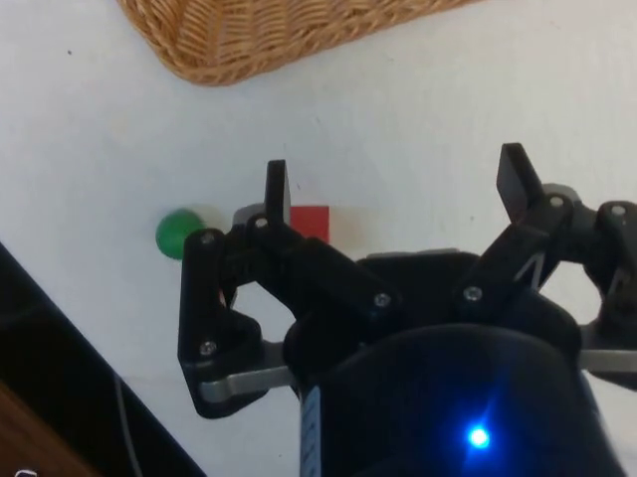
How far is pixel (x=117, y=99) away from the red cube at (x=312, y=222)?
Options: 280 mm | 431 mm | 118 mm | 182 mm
182 mm
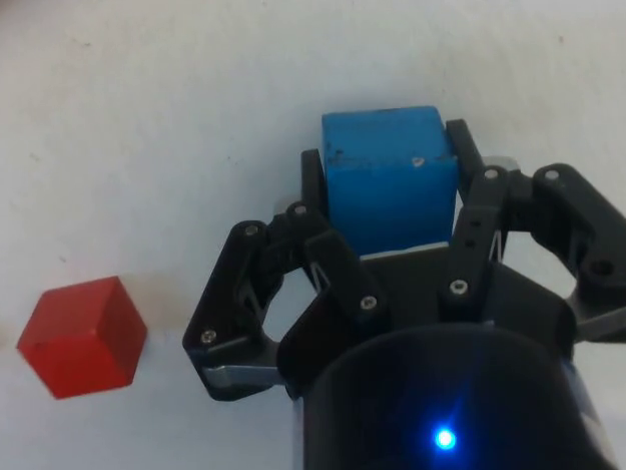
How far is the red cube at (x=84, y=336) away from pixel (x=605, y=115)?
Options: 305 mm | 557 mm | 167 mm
305 mm
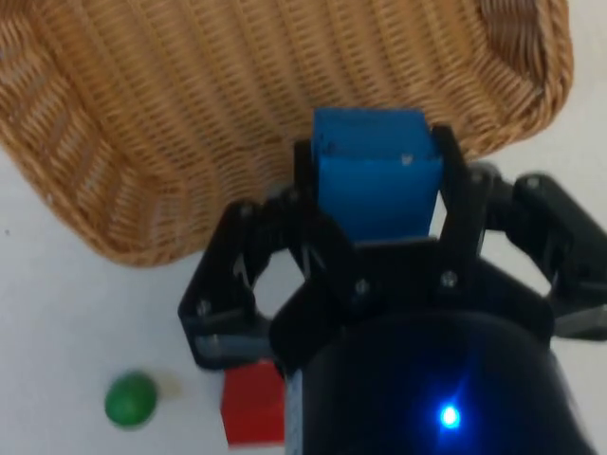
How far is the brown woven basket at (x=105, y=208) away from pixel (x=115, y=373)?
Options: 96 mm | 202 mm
202 mm
